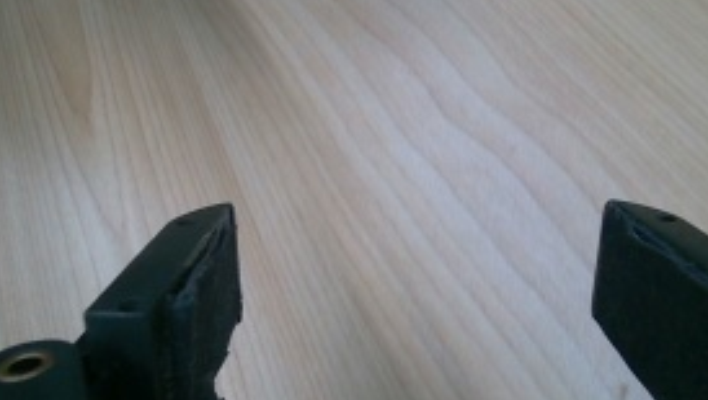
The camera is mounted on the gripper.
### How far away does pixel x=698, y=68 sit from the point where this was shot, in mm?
Around 185 mm

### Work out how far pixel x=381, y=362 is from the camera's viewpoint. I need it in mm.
Around 145 mm

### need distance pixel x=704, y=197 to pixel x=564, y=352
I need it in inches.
Around 2.6 in

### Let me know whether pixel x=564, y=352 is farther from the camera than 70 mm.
Yes

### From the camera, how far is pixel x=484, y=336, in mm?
Around 147 mm

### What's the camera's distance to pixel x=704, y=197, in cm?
Around 16.3 cm

